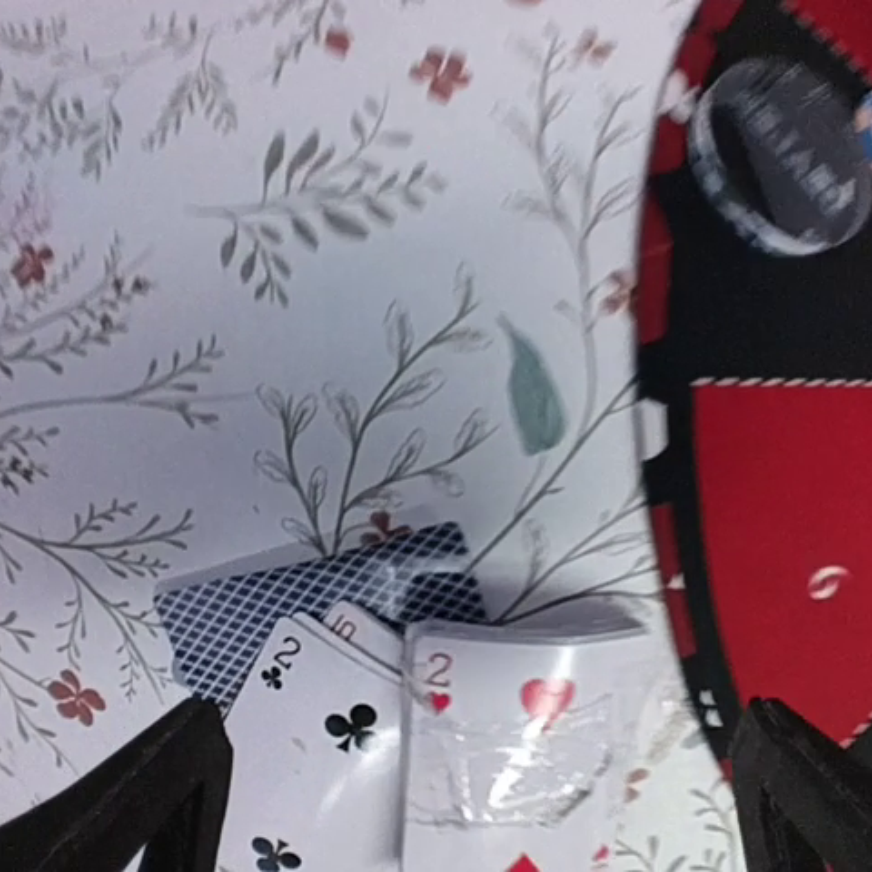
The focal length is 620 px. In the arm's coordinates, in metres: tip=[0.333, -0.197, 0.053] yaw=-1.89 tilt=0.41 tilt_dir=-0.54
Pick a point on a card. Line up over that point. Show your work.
Card: pixel (313, 725)
Where the gripper would land: (465, 648)
Gap right in the picture ≈ -0.039 m
Gap up in the picture ≈ -0.029 m
Picture right, in the arm's axes = (cos(yaw), sin(yaw)) = (cos(-1.89), sin(-1.89)) = (-0.314, -0.949)
Picture up, in the arm's axes = (-sin(yaw), cos(yaw)) = (0.949, -0.314)
Move = gap right × picture right + gap up × picture up = -0.039 × (-0.314, -0.949) + (-0.029) × (0.949, -0.314) = (-0.015, 0.046) m
New position = tip + move = (0.333, -0.197) + (-0.015, 0.046) = (0.318, -0.151) m
Length of the move = √((-0.015)² + 0.046²) = 0.048 m
Lined up before the move (within 0.02 m)? 0.048 ≥ 0.02, so no
